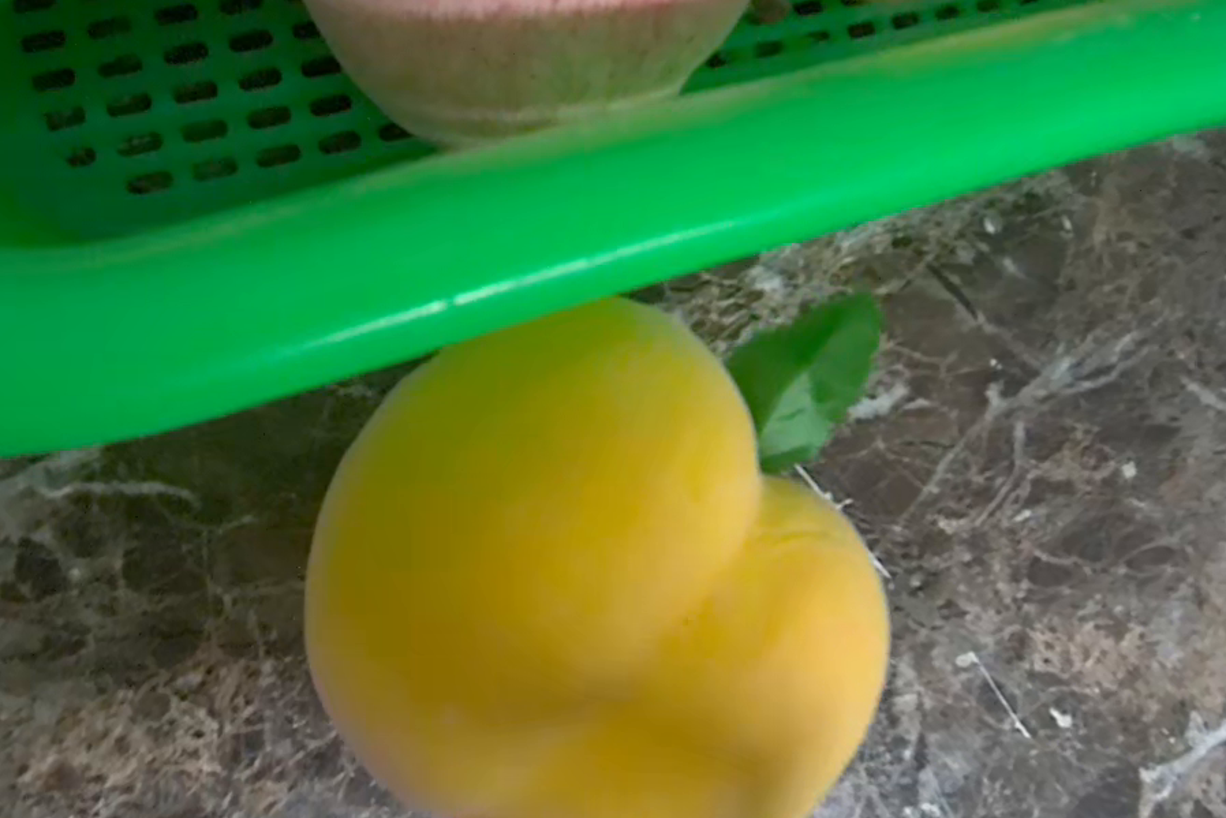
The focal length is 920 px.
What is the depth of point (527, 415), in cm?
11.2
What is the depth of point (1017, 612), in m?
0.20
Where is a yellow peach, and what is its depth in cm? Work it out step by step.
Location: (593, 613)
Edge pixels: (381, 782), (762, 476)
Span in pixels = sqrt((762 - 381)^2 + (782 - 476)^2) = 489 px
Physical span ≈ 6.0 cm
Distance = focal length * physical span / span in pixels = 920 * 6.0 / 489 = 11.3 cm
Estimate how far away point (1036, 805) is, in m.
0.20
